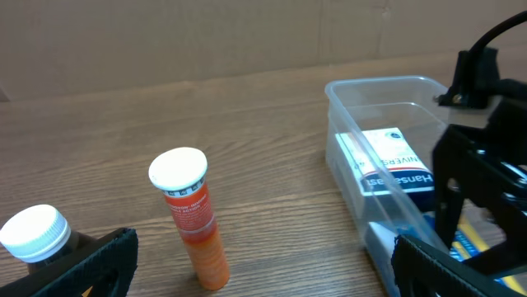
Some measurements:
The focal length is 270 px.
[request] The white cap at (35, 232): still ahead of the fingertips after they advance 60 mm in the direction they face? Reply YES or NO.
[reply] NO
[request] how far is the white cap at (35, 232) off the gripper centerline, left or right? Answer in a sentence.
[reply] The horizontal offset in the image from the tool tip to the white cap at (35, 232) is 135 mm left.
